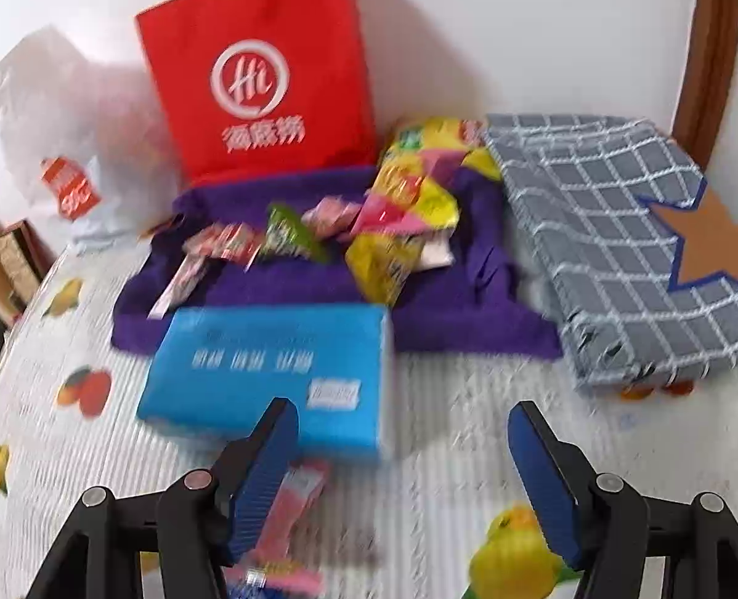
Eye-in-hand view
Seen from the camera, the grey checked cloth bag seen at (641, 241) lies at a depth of 29 centimetres.
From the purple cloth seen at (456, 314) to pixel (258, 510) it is 19 centimetres.
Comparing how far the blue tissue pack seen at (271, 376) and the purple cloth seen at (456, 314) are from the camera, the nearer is the blue tissue pack.
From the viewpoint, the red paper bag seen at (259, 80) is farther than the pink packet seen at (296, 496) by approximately 14 centimetres.
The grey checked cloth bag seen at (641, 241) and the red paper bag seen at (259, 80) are 40 centimetres apart.
